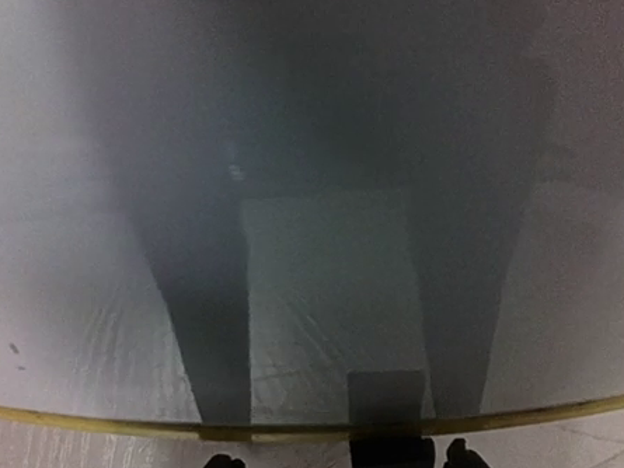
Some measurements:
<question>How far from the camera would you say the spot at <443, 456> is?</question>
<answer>About 105 millimeters.</answer>
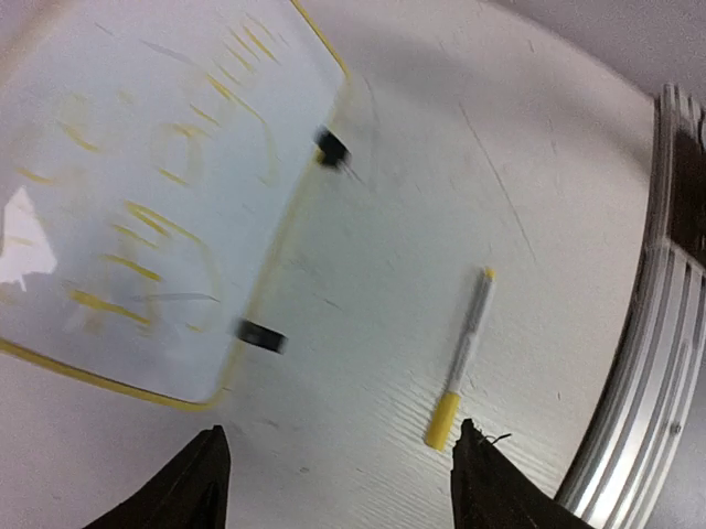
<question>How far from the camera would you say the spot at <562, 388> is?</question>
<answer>About 250 millimeters.</answer>
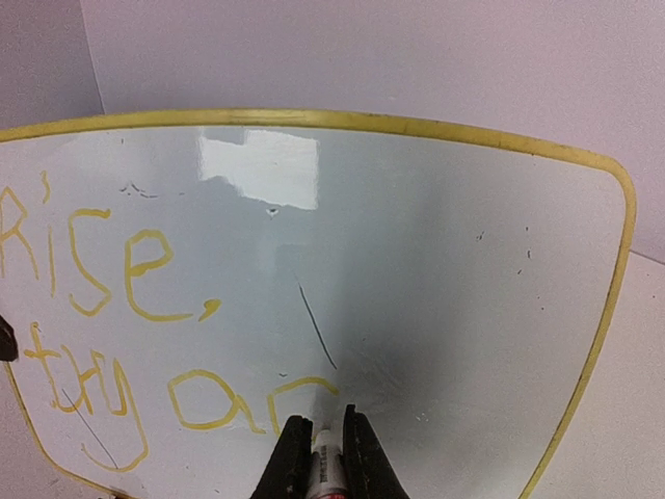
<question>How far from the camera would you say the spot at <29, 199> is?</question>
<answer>About 117 millimeters.</answer>
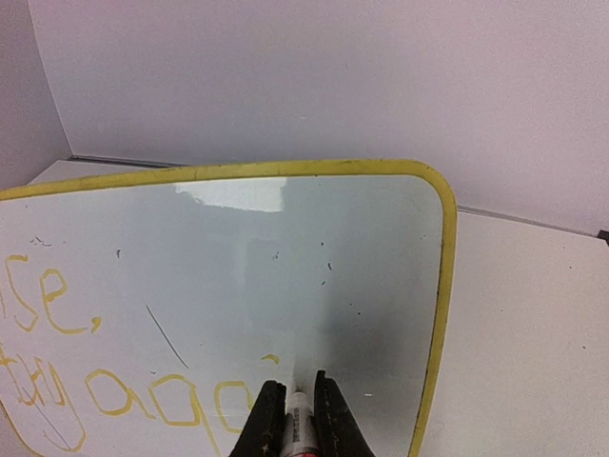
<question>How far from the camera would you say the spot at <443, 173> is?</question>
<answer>About 434 millimeters.</answer>
